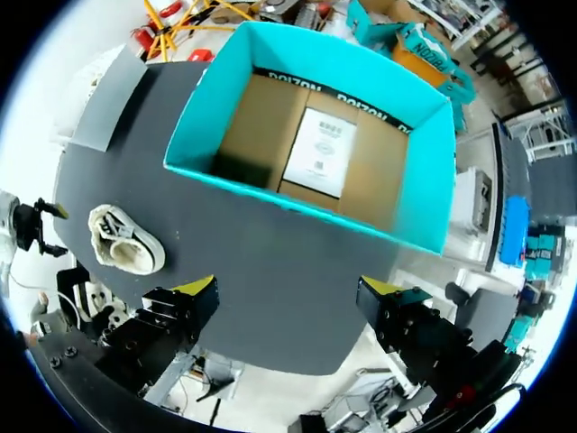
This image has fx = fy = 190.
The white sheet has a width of 11.1 centimeters.
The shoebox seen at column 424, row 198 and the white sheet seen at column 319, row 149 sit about 22.0 centimeters from each other.
